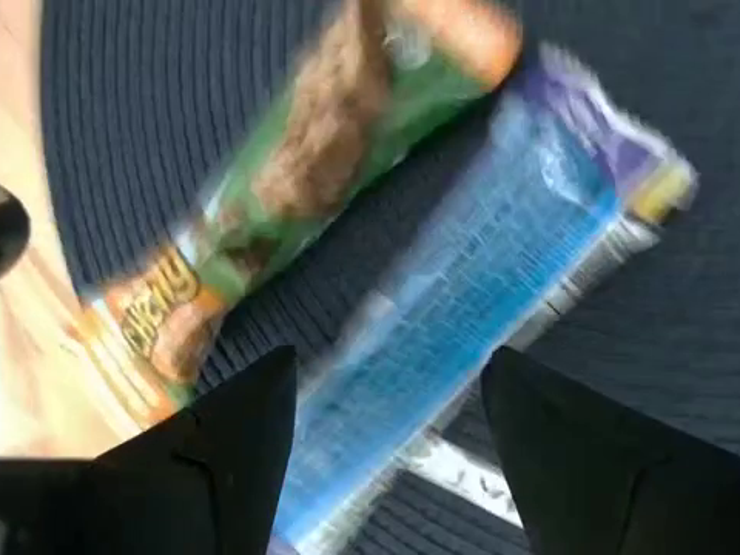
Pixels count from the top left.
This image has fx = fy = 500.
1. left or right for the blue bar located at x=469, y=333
Measured against the claw, the blue bar located at x=469, y=333 lies right.
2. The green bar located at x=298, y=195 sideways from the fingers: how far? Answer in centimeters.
The TCP must translate sideways to align with the green bar located at x=298, y=195, by 2.2cm to the left.
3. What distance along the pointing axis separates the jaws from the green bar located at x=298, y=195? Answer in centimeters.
Counting only the direction the gripper points, the green bar located at x=298, y=195 is ahead of the jaw tips by 2.2cm.
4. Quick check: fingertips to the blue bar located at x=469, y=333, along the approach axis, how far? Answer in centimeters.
The gripper's remaining advance to be level with the blue bar located at x=469, y=333 is 0.8cm.
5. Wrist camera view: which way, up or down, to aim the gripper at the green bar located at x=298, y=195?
To be aimed dead at the green bar located at x=298, y=195, I should move in my camera view up.
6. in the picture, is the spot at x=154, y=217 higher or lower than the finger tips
The spot at x=154, y=217 is higher in the picture.
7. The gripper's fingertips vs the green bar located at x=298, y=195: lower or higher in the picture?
The gripper's fingertips are lower in the picture.
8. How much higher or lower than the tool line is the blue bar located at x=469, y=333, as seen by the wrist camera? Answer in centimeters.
Looking through the wrist camera, the vertical separation between the gripper's forward line and the blue bar located at x=469, y=333 is 0.5cm up.
